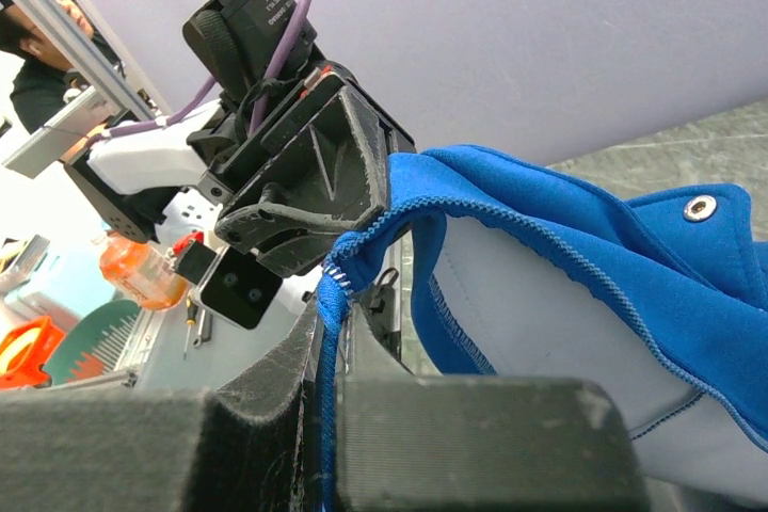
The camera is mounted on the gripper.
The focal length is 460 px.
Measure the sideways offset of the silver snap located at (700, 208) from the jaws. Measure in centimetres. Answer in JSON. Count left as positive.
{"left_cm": -14.8}

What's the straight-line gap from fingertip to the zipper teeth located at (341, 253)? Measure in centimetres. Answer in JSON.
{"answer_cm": 2.0}

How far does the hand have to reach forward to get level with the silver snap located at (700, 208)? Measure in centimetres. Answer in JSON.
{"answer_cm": 5.6}

